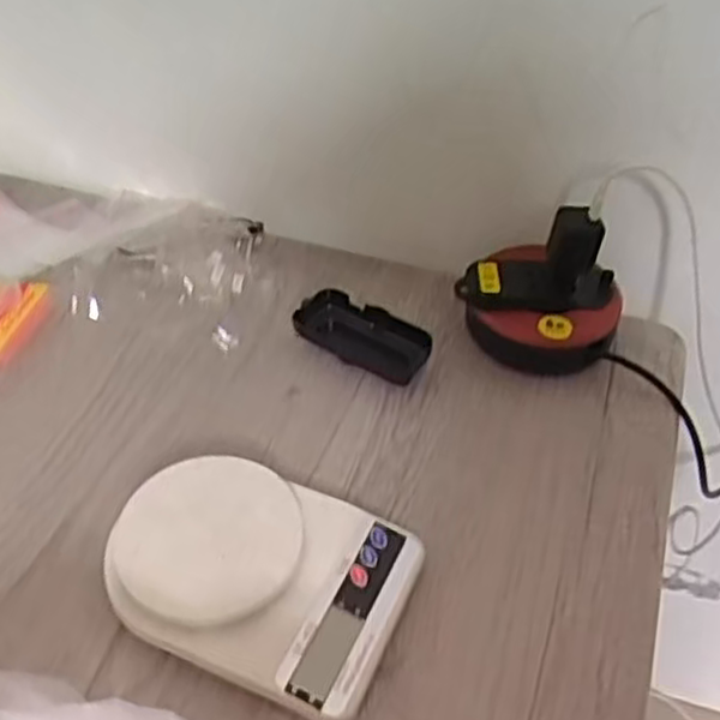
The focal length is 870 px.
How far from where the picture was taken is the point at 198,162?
792 mm

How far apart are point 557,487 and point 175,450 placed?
266mm

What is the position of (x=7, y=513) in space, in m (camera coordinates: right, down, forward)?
(-0.234, 0.102, 0.584)

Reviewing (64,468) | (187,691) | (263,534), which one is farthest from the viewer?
(64,468)

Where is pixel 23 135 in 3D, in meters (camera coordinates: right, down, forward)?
(-0.325, -0.217, 0.839)

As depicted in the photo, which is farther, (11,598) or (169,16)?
(169,16)

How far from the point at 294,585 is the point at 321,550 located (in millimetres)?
29

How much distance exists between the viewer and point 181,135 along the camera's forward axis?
76.5 cm

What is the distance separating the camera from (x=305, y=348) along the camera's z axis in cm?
67.9

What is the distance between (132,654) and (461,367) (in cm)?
30.8

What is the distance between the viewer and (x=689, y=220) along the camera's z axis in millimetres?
667

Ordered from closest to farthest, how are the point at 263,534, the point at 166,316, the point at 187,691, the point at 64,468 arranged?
the point at 187,691, the point at 263,534, the point at 64,468, the point at 166,316

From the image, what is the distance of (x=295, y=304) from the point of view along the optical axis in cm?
72.5

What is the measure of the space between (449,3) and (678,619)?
33.01 inches

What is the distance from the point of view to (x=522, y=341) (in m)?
0.66

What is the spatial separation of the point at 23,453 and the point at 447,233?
1.286ft

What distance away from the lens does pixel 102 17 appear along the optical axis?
0.69 meters

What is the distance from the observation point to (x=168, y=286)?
2.268 ft

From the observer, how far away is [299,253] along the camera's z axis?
2.504 ft

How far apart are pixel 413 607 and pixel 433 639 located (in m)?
0.02

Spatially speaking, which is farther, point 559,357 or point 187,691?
point 559,357

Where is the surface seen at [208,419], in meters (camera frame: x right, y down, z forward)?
(-0.110, 0.043, 0.633)
